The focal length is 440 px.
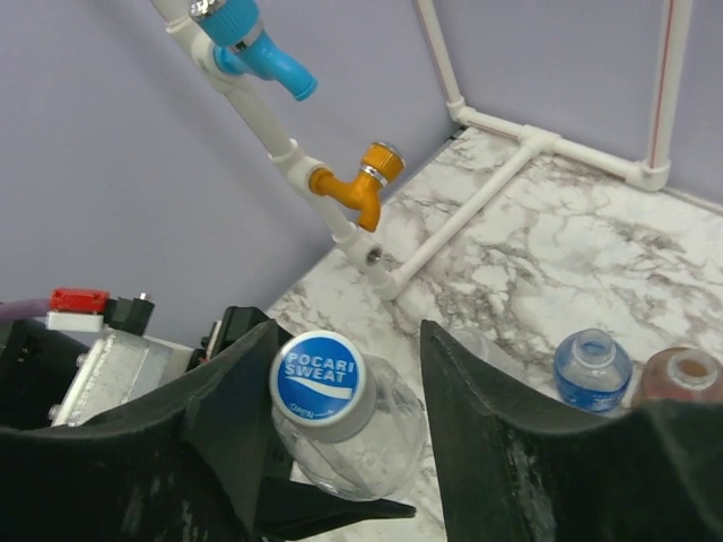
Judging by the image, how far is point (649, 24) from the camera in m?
0.48

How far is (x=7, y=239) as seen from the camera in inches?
21.22

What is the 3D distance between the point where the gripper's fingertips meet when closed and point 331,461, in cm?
4.5

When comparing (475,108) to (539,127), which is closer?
(539,127)

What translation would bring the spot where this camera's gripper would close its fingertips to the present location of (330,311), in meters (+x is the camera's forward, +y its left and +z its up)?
(0.598, 0.052, -0.043)

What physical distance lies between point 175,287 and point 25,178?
254mm

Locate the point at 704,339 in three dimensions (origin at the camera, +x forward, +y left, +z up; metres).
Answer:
(0.508, -0.394, -0.076)

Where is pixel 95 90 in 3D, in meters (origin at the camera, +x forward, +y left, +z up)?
(0.516, 0.318, 0.216)

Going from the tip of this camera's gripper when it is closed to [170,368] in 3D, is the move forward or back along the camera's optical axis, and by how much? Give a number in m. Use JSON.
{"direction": "forward", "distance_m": 0.047}

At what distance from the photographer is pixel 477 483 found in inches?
2.93

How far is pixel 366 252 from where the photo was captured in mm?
571

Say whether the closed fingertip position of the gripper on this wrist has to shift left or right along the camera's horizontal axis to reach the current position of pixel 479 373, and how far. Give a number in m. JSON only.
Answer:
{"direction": "right", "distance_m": 0.030}

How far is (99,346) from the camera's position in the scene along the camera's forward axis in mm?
163

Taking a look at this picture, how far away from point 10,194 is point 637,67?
2.518 ft

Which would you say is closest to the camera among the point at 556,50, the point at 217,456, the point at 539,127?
the point at 217,456

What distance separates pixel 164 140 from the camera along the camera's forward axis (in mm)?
587

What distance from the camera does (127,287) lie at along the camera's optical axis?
26.04 inches

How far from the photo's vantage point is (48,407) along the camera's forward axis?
21.1cm

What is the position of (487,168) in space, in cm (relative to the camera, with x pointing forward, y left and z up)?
(77.9, -21.6, 18.6)

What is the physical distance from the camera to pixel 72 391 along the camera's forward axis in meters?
0.15

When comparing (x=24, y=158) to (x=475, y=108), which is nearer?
(x=24, y=158)

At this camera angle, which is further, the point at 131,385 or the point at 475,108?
the point at 475,108

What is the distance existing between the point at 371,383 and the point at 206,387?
51 mm

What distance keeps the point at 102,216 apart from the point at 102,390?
0.52 meters

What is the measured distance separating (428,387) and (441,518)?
46.7 centimetres

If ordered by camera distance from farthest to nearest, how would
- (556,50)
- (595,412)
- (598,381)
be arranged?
(556,50) > (595,412) > (598,381)

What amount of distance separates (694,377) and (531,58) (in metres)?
0.50
